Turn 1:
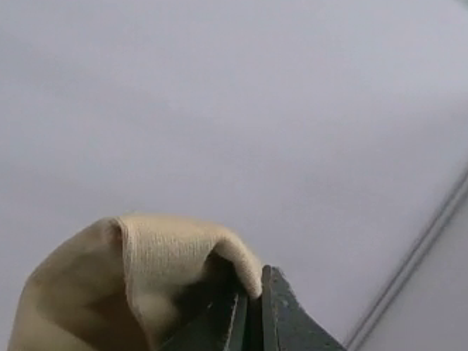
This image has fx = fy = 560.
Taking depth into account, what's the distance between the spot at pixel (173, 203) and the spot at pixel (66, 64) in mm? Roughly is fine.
267 millimeters
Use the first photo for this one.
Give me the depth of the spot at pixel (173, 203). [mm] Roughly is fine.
865 millimeters
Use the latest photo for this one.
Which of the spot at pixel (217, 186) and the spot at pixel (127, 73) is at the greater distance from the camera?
The spot at pixel (217, 186)
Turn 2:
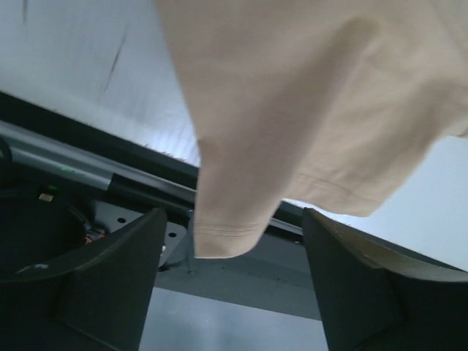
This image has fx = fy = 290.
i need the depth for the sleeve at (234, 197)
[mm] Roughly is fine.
196 millimeters
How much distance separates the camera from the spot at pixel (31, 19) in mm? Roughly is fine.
127 millimeters
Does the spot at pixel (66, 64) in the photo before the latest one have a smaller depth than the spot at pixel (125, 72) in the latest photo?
No
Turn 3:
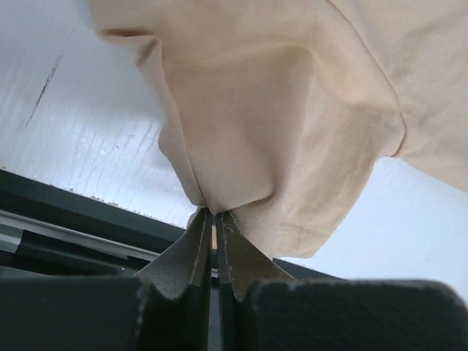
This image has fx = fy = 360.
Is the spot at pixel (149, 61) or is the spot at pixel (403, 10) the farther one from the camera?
The spot at pixel (403, 10)
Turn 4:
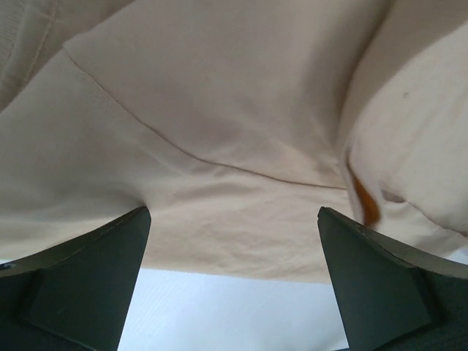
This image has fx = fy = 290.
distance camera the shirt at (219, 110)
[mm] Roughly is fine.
146 millimeters
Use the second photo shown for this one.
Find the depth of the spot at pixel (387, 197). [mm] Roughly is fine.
215 millimeters
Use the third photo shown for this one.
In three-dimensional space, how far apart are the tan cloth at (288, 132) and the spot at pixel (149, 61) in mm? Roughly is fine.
73 millimeters
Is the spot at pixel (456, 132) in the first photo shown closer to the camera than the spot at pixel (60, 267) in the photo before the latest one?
No
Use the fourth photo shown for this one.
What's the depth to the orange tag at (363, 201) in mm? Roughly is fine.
221 millimeters
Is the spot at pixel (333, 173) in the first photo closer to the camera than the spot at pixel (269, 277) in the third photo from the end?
No
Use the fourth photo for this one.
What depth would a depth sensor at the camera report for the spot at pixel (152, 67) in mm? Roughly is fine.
120 millimeters
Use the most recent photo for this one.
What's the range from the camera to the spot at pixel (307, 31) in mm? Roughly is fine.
138 millimeters
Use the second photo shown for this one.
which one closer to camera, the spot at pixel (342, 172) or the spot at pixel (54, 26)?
The spot at pixel (54, 26)
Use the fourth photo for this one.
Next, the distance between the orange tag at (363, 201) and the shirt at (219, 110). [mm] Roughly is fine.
141 millimeters
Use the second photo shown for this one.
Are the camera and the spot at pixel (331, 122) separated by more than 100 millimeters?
Yes
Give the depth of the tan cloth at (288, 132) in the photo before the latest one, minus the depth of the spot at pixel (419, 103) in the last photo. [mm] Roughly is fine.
-34 millimeters
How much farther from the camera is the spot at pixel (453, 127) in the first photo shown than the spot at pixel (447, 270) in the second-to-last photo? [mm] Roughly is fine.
675 millimeters
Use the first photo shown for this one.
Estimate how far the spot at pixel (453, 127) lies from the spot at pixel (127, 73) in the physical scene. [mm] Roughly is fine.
615 millimeters
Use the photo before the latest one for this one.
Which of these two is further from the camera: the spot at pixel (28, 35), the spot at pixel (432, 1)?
The spot at pixel (432, 1)
